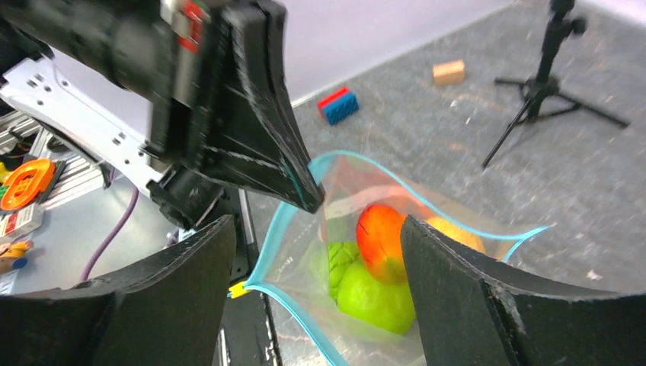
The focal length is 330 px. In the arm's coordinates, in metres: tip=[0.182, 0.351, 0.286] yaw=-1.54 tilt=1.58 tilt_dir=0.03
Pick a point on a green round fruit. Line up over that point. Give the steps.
Green round fruit: pixel (373, 301)
Going straight down, the gripper lands at: (389, 355)
Error right in the picture ≈ 0.000 m
Error up in the picture ≈ 0.027 m
Picture right, in the arm's axes = (cos(yaw), sin(yaw)) = (cos(-1.54), sin(-1.54)) = (0.031, -1.000)
Picture up, in the arm's axes = (-sin(yaw), cos(yaw)) = (1.000, 0.031)
Move = error right × picture right + error up × picture up = 0.000 × (0.031, -1.000) + 0.027 × (1.000, 0.031) = (0.027, 0.001) m
Target = tip + move = (0.182, 0.351) + (0.027, 0.001) = (0.209, 0.352) m
Length of the move = √(0.027² + 0.001²) = 0.027 m
Lined up before the move (within 0.02 m)? 0.027 ≥ 0.02, so no
